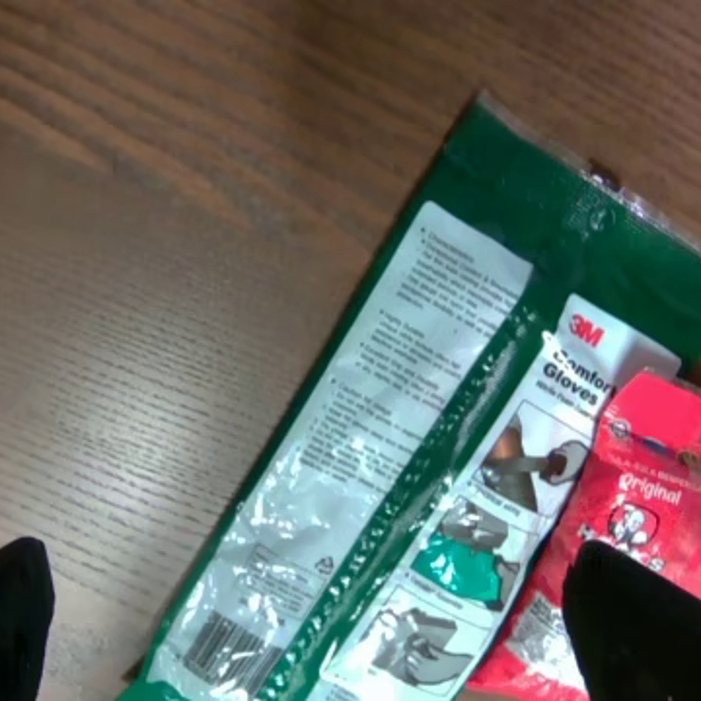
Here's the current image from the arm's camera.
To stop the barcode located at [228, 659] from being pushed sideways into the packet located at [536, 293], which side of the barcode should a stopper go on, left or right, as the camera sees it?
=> right
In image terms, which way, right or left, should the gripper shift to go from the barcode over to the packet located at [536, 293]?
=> right
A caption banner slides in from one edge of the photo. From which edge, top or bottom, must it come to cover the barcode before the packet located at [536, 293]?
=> bottom
